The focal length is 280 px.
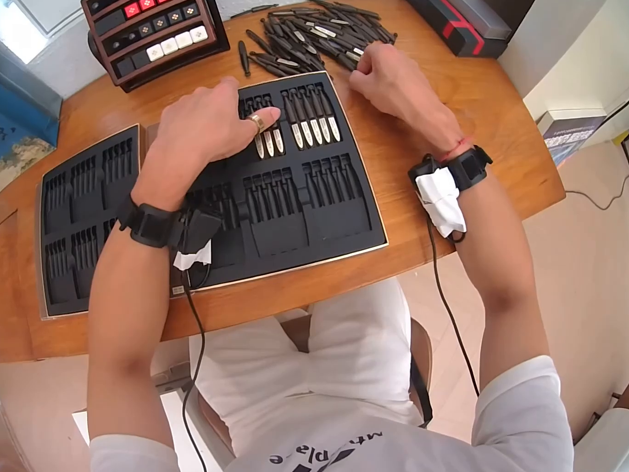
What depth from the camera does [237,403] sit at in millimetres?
441

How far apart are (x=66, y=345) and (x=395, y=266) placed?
505mm

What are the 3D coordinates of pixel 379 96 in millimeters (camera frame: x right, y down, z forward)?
(78, -158, 288)

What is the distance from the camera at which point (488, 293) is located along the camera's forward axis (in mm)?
285

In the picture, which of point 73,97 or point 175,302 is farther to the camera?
point 73,97

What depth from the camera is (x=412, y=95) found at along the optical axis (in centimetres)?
26.2

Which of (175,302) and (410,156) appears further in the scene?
(410,156)

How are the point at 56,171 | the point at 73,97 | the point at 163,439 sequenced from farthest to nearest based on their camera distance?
the point at 73,97 → the point at 56,171 → the point at 163,439

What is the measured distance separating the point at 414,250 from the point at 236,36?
424 mm

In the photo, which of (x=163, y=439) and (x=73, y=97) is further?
(x=73, y=97)

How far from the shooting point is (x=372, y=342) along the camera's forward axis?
469 millimetres

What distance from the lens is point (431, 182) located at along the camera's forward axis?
10.52 inches

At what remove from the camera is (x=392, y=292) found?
0.55 metres

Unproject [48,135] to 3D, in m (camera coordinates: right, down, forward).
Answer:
(-0.480, -0.190, 0.315)

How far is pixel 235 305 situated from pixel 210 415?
404 millimetres

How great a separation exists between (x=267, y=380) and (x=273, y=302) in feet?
0.75

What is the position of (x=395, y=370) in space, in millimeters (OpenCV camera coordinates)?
(157, 246, 466)

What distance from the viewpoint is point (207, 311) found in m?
0.30

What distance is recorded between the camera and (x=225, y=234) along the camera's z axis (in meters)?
0.30

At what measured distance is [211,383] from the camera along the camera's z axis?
1.535ft

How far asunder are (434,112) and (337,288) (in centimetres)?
22.0

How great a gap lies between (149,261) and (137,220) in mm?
38

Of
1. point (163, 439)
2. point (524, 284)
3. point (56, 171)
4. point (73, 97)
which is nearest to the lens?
point (163, 439)
